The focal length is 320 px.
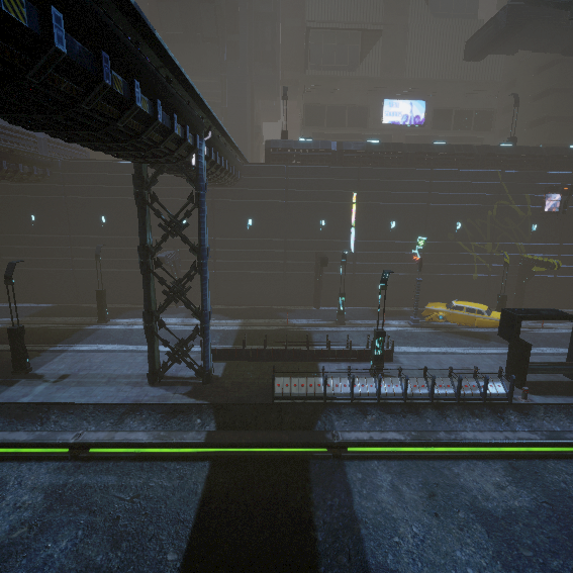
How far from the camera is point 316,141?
26.5 m

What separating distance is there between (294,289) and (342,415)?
15.3 metres

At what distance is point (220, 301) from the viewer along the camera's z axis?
2875 cm

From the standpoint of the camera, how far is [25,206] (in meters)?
26.7

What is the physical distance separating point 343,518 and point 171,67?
14.2m

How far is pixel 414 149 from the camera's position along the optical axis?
26.4 meters

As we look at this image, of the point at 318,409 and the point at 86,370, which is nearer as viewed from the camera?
the point at 318,409

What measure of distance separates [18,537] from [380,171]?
28001 millimetres

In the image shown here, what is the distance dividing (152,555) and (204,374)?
7.14 m

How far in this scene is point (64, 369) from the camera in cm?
1726

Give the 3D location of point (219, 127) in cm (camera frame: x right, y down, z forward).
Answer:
(-313, -749, 1498)

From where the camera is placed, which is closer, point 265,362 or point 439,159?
point 265,362

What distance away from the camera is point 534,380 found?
16.6 metres

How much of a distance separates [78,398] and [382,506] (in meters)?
13.1

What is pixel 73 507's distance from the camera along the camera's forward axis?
1075 centimetres

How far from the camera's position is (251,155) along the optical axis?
41944 mm

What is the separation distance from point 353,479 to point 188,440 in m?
6.30

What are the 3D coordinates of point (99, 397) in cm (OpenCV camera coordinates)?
(-833, 492, 1480)

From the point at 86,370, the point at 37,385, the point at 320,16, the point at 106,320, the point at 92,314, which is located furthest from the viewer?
the point at 320,16

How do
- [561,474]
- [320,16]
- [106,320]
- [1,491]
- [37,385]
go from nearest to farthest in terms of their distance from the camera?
[1,491], [561,474], [37,385], [106,320], [320,16]

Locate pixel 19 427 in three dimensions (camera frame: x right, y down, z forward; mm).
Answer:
(-11134, 5876, 13973)

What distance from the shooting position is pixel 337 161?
26349 mm

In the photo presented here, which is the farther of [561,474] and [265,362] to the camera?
[265,362]
